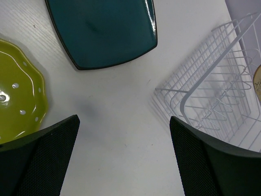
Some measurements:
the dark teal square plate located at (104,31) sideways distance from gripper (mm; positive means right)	-41
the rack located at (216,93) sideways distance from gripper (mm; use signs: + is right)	266
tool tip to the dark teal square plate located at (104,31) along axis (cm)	18.1
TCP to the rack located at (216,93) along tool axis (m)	0.241
